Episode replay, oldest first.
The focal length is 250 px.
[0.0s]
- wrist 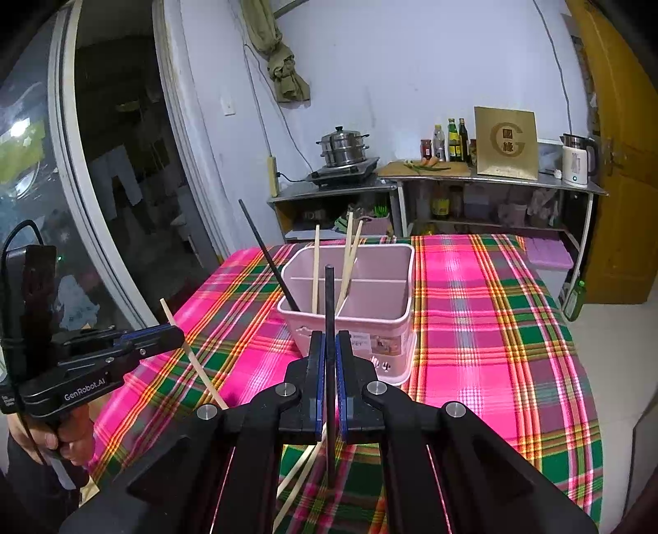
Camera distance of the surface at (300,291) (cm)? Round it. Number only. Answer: 31
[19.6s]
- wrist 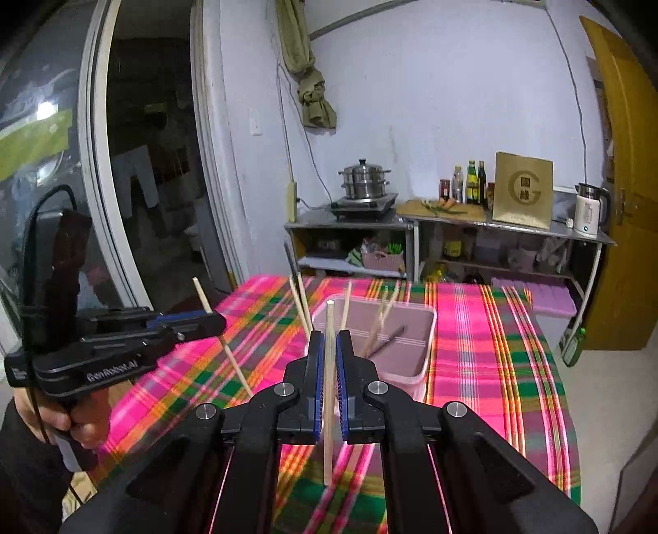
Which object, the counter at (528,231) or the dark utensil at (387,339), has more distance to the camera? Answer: counter
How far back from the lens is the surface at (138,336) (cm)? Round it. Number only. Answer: 12
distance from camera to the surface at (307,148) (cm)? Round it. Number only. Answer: 150
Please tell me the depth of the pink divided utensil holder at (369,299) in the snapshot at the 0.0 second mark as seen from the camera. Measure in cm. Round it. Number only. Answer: 28
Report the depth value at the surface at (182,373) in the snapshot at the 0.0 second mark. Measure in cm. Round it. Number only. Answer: 36
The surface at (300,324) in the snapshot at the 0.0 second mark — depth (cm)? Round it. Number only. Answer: 28
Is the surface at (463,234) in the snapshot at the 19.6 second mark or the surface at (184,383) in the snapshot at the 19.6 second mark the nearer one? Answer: surface at (184,383) in the snapshot at the 19.6 second mark
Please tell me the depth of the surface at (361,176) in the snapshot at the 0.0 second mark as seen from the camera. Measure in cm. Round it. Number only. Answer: 118
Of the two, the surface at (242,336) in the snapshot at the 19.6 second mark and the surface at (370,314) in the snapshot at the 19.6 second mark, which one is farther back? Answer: surface at (242,336) in the snapshot at the 19.6 second mark
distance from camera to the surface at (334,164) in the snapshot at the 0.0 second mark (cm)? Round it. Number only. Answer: 129
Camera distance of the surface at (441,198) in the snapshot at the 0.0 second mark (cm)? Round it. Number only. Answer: 130
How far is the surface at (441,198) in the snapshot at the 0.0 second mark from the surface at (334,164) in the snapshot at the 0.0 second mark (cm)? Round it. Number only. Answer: 64
